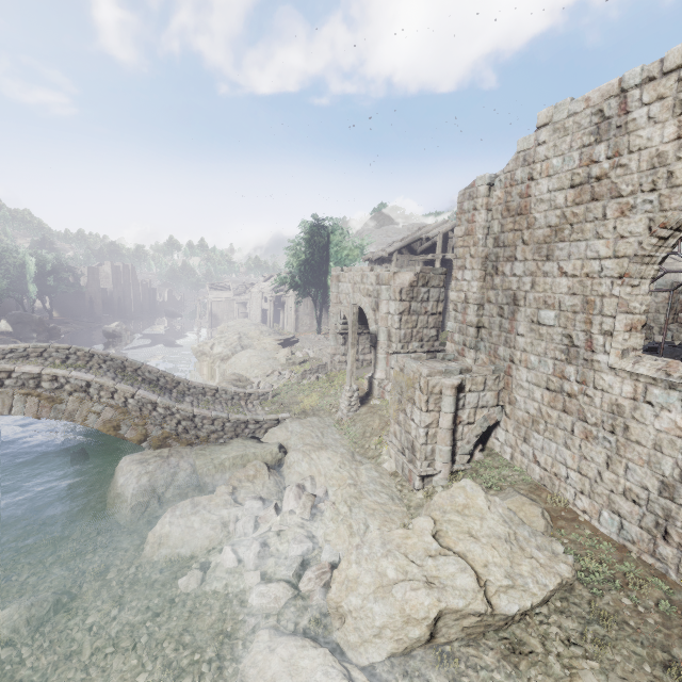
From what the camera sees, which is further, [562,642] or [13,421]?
[13,421]

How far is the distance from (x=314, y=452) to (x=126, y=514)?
639cm

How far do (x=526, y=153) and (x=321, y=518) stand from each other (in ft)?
37.8

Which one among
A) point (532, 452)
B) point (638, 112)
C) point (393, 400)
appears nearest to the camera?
point (638, 112)

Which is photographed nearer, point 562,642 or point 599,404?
point 562,642

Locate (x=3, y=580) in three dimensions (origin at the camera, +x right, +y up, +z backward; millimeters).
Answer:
(-8917, -6325, -9016)

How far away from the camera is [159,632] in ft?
24.2

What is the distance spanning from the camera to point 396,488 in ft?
34.4

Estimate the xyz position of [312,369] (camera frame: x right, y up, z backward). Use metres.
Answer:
(-1.73, -1.73, -20.86)

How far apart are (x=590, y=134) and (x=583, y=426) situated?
6.70 meters

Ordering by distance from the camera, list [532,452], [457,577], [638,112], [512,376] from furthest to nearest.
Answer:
[512,376] > [532,452] > [638,112] > [457,577]

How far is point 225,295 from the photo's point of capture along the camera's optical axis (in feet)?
235

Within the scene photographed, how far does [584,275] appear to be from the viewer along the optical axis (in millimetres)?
7953

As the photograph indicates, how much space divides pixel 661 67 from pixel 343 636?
12.3 m

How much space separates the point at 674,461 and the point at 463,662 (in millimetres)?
5339

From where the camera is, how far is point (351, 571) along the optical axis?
6531mm

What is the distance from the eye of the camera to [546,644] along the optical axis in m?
5.94

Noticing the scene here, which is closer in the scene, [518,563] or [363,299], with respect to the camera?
[518,563]

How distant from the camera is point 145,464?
12125 mm

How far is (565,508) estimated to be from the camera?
27.2 ft

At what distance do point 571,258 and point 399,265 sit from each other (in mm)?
20408

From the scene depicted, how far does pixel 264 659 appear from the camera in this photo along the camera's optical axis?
6348mm

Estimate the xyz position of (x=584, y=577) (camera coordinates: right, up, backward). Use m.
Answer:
(4.88, -4.73, -6.83)
